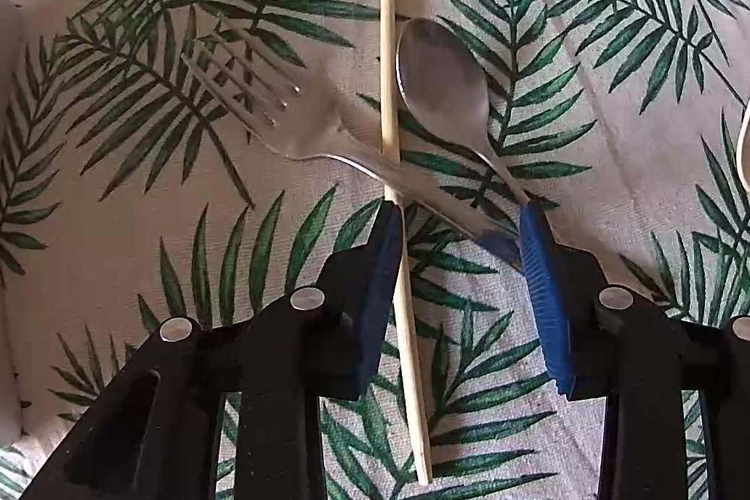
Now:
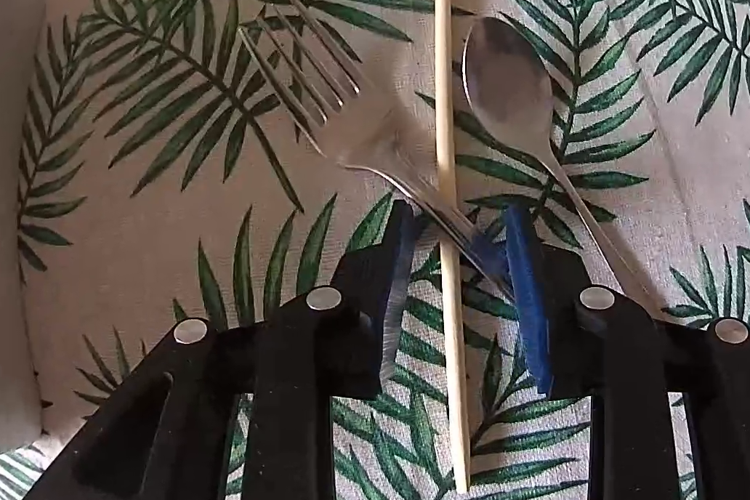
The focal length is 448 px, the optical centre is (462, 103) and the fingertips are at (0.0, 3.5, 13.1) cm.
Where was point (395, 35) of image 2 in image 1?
[338, 42]
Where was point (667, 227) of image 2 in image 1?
[614, 214]
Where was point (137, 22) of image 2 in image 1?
[106, 40]
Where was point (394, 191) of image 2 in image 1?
[339, 186]
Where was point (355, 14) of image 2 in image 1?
[301, 24]
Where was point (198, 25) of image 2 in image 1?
[160, 40]
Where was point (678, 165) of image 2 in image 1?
[622, 153]
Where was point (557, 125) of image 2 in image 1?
[495, 119]
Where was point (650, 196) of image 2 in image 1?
[593, 184]
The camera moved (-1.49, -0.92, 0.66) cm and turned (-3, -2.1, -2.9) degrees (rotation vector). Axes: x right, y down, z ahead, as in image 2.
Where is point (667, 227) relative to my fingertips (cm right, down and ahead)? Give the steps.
In image 1: (614, 214)
Lens distortion: too large to triangulate
Depth ≈ 14.0 cm
Right of the camera ≈ 7.1 cm
Down from the camera ≈ 4.3 cm
Offset = (right, down, depth) - fingertips = (7.1, 4.3, 14.0) - (0.0, 3.5, 13.1) = (7.1, 0.8, 0.9) cm
Between the fingers? no
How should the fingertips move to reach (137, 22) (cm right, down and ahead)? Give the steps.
In image 1: (106, 40)
Lens distortion: too large to triangulate
Depth ≈ 13.8 cm
Right of the camera ≈ -12.6 cm
Down from the camera ≈ -3.1 cm
Offset = (right, down, depth) - fingertips = (-12.6, -3.1, 13.8) - (0.0, 3.5, 13.1) = (-12.6, -6.6, 0.7) cm
Between the fingers? no
